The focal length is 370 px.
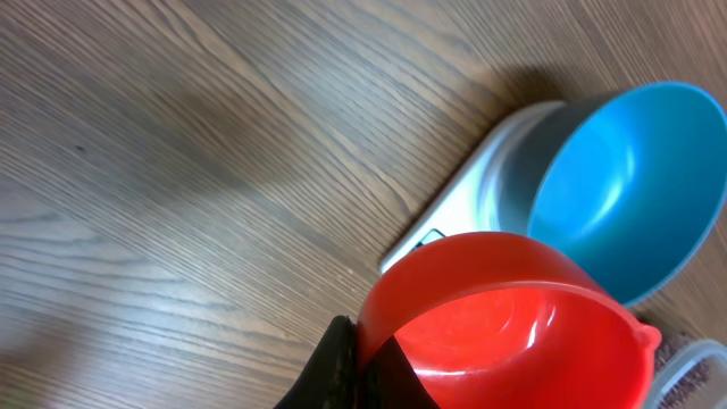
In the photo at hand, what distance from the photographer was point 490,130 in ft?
1.032

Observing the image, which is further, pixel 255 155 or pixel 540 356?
pixel 255 155

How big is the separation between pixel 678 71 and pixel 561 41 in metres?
0.142

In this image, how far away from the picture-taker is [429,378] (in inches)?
3.92

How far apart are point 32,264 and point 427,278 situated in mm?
302

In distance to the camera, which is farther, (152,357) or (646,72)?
(646,72)

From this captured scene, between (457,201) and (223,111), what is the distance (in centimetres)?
19.0

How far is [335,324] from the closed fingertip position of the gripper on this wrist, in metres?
0.012

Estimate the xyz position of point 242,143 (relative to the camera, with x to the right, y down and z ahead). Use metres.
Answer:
(-0.087, -0.044, 0.263)

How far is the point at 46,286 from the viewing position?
0.847 ft

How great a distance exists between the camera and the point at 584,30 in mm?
308

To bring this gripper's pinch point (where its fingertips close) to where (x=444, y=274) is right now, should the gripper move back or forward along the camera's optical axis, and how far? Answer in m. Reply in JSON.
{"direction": "back", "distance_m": 0.025}

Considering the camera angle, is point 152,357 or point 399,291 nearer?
point 399,291

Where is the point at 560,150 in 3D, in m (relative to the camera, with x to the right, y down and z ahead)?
(0.115, -0.032, 0.215)

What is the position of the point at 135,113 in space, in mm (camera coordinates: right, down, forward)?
(-149, -60, 238)

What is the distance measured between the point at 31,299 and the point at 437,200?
12.14 inches

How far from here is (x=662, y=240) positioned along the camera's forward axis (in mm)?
291

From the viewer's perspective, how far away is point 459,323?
0.097 m

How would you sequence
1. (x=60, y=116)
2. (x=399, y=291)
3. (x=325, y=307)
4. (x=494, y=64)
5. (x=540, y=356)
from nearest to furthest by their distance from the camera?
1. (x=399, y=291)
2. (x=540, y=356)
3. (x=60, y=116)
4. (x=494, y=64)
5. (x=325, y=307)

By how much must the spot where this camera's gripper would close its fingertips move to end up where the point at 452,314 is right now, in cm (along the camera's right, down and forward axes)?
(2.4, -0.5, 0.0)

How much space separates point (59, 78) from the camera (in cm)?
22.1

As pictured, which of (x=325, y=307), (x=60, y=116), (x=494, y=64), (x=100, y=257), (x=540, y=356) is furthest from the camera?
(x=325, y=307)

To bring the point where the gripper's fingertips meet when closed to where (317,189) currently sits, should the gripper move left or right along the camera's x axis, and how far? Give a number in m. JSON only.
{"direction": "left", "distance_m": 0.036}

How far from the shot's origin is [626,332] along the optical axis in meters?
0.077

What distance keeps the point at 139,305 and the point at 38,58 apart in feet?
0.580

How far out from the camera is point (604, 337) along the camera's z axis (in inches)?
3.23

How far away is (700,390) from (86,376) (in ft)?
2.261
